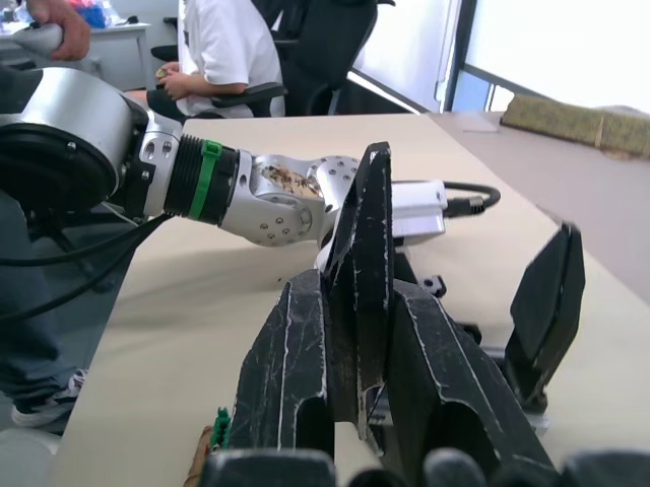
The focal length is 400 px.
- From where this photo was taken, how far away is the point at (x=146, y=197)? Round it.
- ~25cm.
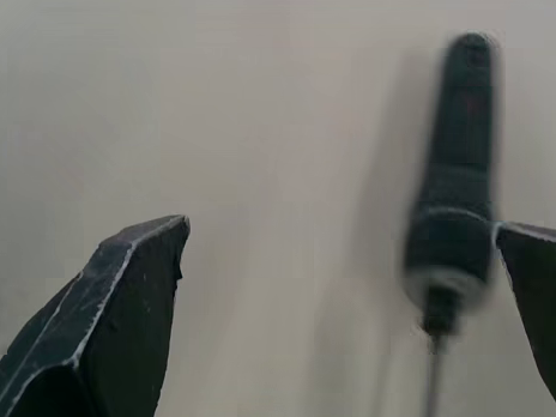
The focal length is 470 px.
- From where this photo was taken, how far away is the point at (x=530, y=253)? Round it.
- ~9cm.
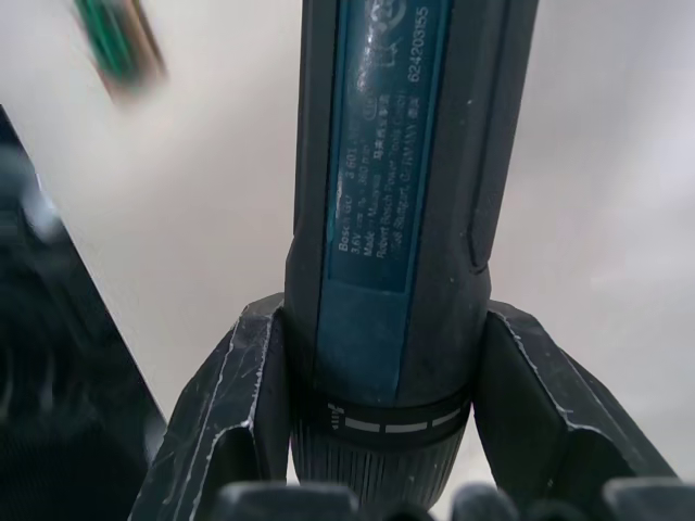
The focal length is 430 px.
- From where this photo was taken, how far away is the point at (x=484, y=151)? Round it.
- ~6cm.
